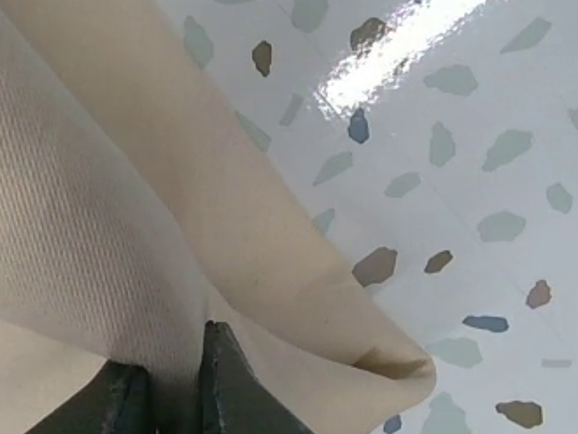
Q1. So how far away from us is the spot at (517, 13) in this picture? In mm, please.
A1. 204

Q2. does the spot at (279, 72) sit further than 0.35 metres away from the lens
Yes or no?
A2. No.

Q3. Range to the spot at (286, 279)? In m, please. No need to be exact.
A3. 0.23

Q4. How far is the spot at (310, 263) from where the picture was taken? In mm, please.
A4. 229

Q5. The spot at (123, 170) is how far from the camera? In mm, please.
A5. 128

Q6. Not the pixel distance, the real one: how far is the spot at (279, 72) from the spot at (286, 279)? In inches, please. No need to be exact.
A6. 3

